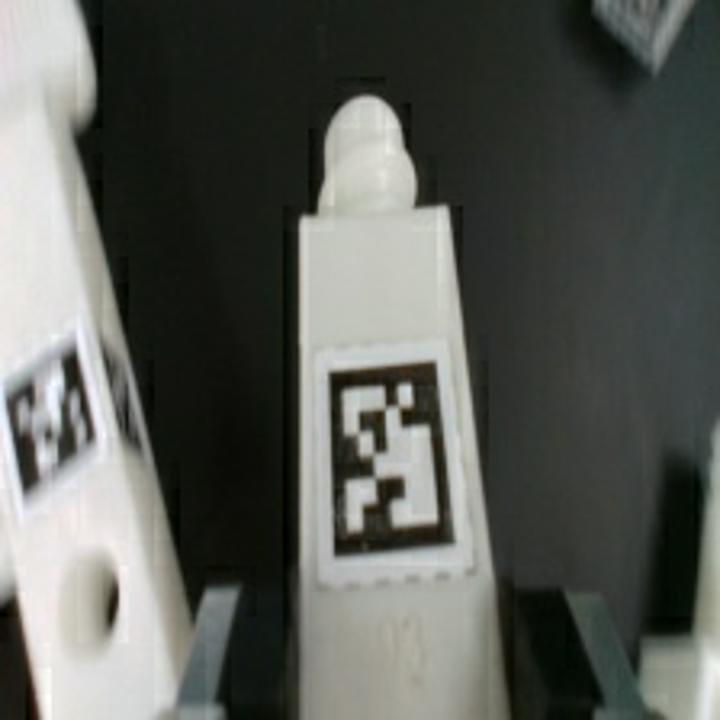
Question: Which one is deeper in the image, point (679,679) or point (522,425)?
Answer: point (522,425)

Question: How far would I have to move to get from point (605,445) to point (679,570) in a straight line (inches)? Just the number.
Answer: 1.2

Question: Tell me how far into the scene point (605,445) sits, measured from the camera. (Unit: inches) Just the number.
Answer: 6.9

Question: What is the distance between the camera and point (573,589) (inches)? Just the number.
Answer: 6.5

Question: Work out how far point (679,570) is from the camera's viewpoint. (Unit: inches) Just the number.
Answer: 6.6

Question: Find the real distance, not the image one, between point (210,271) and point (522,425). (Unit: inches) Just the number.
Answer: 4.5

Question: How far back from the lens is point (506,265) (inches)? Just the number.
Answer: 7.3

